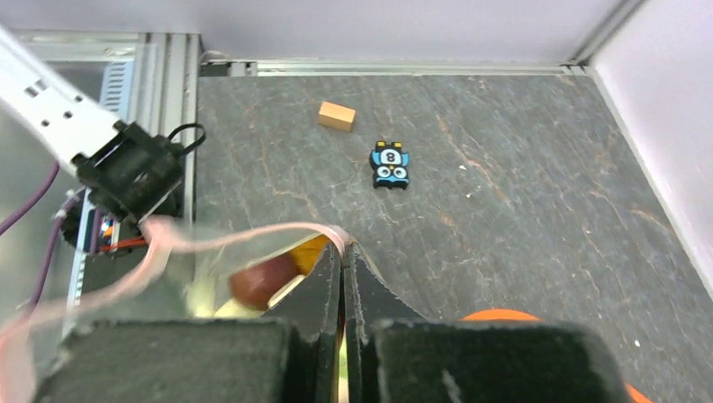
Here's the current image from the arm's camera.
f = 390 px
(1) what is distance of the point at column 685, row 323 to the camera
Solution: about 534 millimetres
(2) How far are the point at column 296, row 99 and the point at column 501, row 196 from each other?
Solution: about 339 millimetres
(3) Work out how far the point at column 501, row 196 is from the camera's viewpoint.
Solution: about 576 millimetres
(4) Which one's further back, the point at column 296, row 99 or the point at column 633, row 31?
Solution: the point at column 633, row 31
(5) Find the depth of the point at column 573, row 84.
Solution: about 713 millimetres
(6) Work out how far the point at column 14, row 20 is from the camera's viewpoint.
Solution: about 550 millimetres
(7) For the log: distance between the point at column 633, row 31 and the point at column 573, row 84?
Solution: about 122 millimetres
